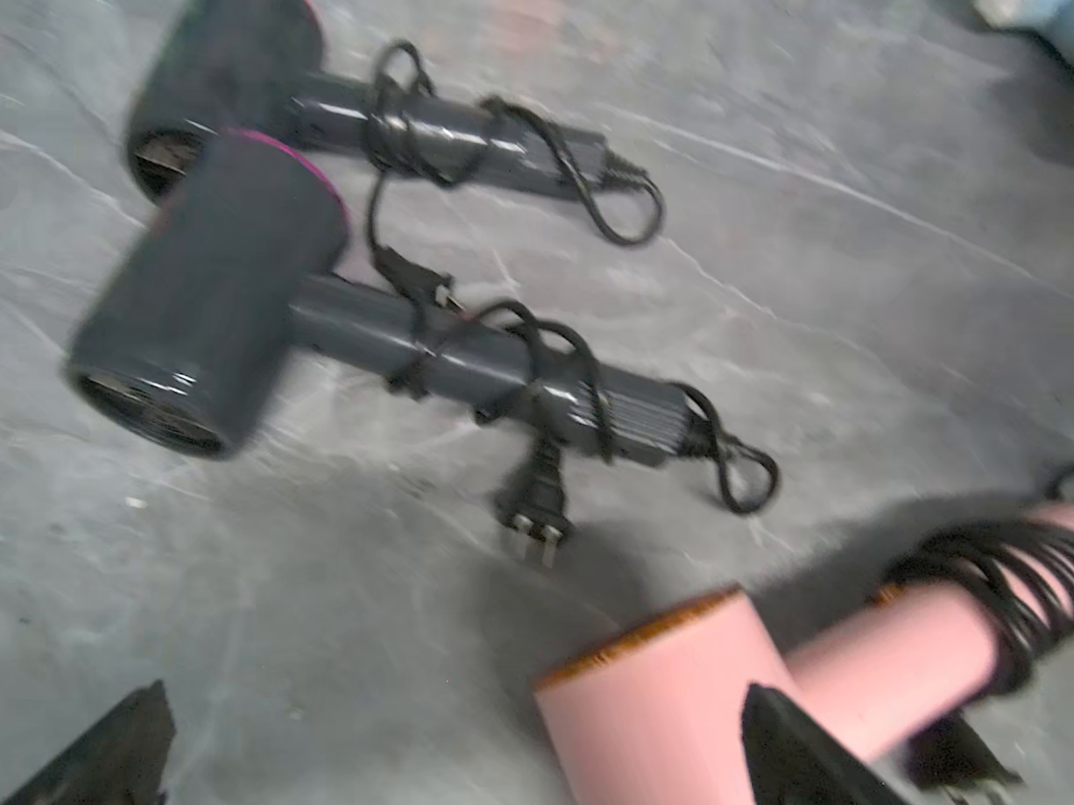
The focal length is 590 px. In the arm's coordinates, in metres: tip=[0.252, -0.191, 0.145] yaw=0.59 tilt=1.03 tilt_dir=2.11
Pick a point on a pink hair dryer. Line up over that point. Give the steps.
Pink hair dryer: pixel (993, 589)
Where the gripper would land: (435, 751)
Gap right in the picture ≈ 0.188 m
Gap up in the picture ≈ 0.044 m
Picture right, in the arm's axes = (cos(yaw), sin(yaw)) = (cos(0.59), sin(0.59)) = (0.831, 0.556)
Picture up, in the arm's axes = (-sin(yaw), cos(yaw)) = (-0.556, 0.831)
Move = gap right × picture right + gap up × picture up = 0.188 × (0.831, 0.556) + 0.044 × (-0.556, 0.831) = (0.132, 0.141) m
New position = tip + move = (0.252, -0.191) + (0.132, 0.141) = (0.384, -0.050) m
Distance to move = √(0.132² + 0.141²) = 0.193 m
Already lined up (within 0.02 m)? 0.193 ≥ 0.02, so no
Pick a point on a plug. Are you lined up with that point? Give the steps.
Plug: pixel (532, 497)
Where the gripper would land: (435, 751)
Gap right in the picture ≈ 0.036 m
Gap up in the picture ≈ 0.084 m
Picture right, in the arm's axes = (cos(yaw), sin(yaw)) = (cos(0.59), sin(0.59)) = (0.831, 0.556)
Picture up, in the arm's axes = (-sin(yaw), cos(yaw)) = (-0.556, 0.831)
Move = gap right × picture right + gap up × picture up = 0.036 × (0.831, 0.556) + 0.084 × (-0.556, 0.831) = (-0.017, 0.090) m
New position = tip + move = (0.252, -0.191) + (-0.017, 0.090) = (0.235, -0.101) m
Distance to move = √((-0.017)² + 0.090²) = 0.092 m
Lined up (within 0.02 m)? 0.092 ≥ 0.02, so no
